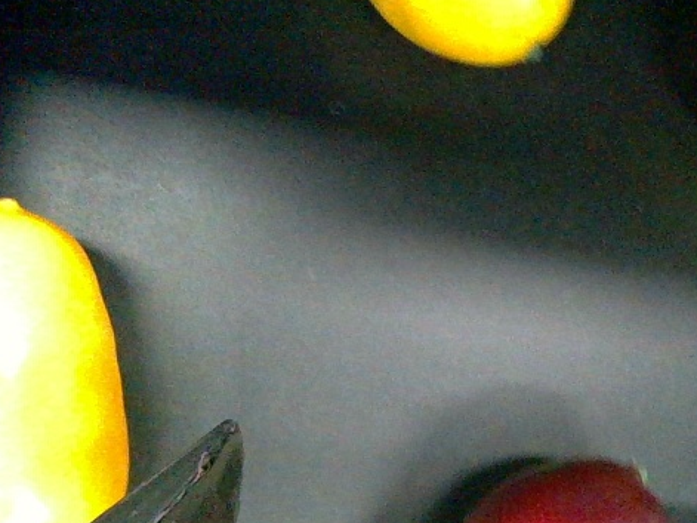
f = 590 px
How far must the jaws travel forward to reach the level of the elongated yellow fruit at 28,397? Around 3.8 centimetres.
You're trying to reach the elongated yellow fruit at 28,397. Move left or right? Left.
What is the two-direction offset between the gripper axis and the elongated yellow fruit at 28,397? 10.8 centimetres to the left, 2.0 centimetres down.
